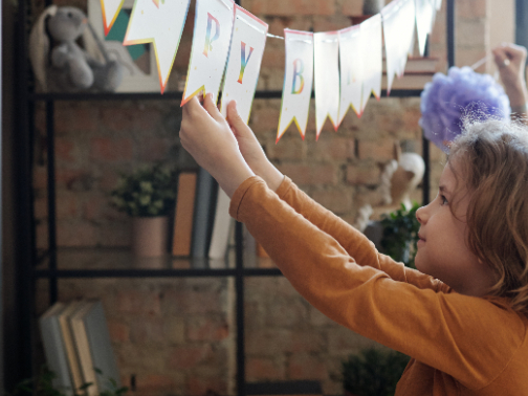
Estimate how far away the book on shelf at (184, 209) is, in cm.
197.6
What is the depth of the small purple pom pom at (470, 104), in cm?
156.9
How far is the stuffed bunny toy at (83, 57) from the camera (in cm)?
185.9
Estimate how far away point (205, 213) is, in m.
1.974
